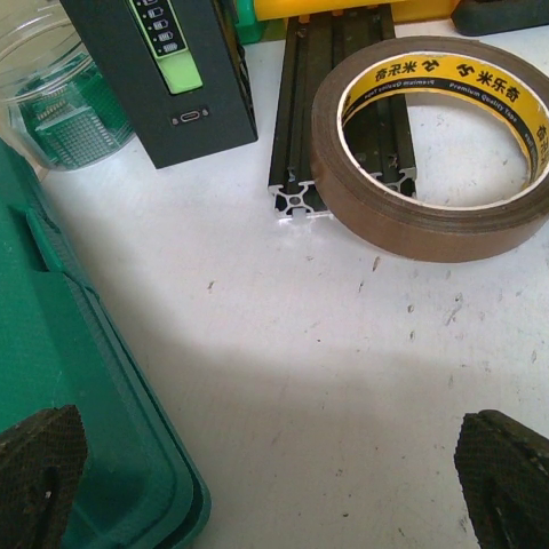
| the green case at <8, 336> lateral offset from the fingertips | Left: 8 cm |
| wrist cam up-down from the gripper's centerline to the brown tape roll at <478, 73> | Up: 7 cm |
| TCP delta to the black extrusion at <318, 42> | Right: 2 cm / up: 8 cm / forward: 21 cm |
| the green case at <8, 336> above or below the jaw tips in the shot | Above |
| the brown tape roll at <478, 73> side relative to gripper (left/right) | Right |
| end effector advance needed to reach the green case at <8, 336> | 4 cm |
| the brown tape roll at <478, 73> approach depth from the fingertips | 14 cm |
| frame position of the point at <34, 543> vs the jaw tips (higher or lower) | Lower |
